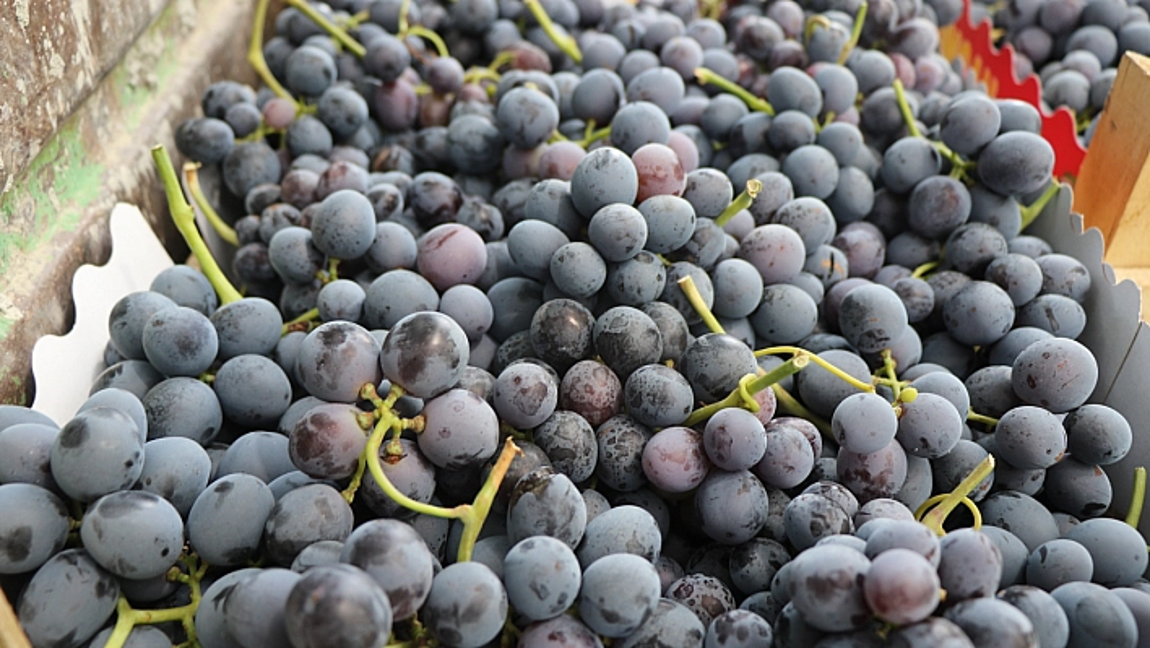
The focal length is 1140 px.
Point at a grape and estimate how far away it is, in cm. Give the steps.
Pixel: (134, 535)
Opposite edges: (83, 523), (182, 544)
Apparent span = √((182 - 83)² + (544 - 523)²) = 101 px
Physical span ≈ 2.0 cm
Distance = focal length · physical span / apparent span = 1140 · 2.0 / 101 = 22.6 cm
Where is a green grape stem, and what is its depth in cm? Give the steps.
Pixel: (458, 512)
Opposite edges: (367, 440), (488, 512)
Apparent span = √((488 - 367)² + (512 - 440)²) = 141 px
Physical span ≈ 2.8 cm
Distance = focal length · physical span / apparent span = 1140 · 2.8 / 141 = 22.6 cm
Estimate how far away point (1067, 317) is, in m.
0.307
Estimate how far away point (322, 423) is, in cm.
23.4
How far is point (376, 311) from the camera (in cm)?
28.6
